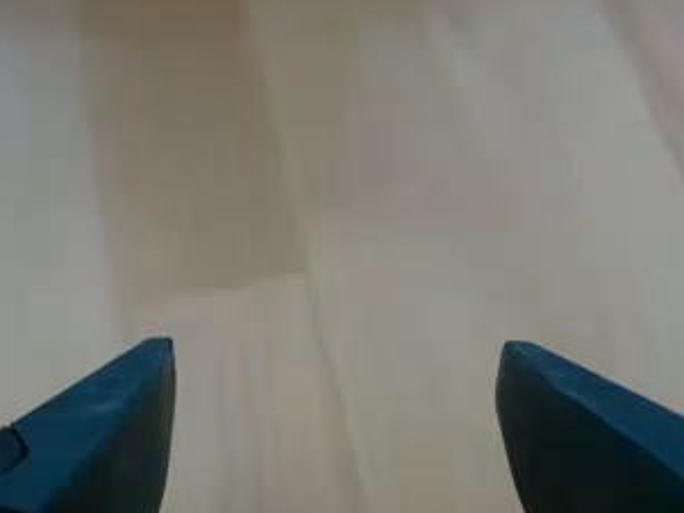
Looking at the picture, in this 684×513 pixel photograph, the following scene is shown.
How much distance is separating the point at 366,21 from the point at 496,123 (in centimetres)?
4.6

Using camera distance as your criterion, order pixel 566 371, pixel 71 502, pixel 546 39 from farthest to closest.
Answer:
pixel 546 39 → pixel 566 371 → pixel 71 502

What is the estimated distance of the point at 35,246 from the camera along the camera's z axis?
17.5 cm

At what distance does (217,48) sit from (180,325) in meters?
0.080

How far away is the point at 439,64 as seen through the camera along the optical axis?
0.200 metres

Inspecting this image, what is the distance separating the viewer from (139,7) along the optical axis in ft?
0.669

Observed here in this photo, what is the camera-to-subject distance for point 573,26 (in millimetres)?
207

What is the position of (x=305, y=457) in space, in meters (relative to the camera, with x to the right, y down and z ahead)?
(-0.008, 0.043, 0.160)

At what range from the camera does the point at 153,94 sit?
0.193 meters

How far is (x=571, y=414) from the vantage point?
85 mm

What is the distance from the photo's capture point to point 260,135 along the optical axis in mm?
190

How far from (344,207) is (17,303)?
8.3cm

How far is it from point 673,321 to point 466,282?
0.046 meters

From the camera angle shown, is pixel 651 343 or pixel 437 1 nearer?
pixel 651 343

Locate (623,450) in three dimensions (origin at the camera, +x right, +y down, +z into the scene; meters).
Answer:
(0.027, 0.019, 0.075)

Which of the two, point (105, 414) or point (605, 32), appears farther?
point (605, 32)

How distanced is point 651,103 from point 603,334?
0.065m

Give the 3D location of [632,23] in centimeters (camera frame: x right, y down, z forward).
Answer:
(7.8, -6.3, 20.8)

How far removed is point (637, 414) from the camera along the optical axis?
0.272 feet

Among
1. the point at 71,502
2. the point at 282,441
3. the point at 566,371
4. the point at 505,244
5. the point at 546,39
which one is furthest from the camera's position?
the point at 546,39

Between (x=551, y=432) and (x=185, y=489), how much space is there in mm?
93

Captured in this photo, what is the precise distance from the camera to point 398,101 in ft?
0.641

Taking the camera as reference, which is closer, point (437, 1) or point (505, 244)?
point (505, 244)
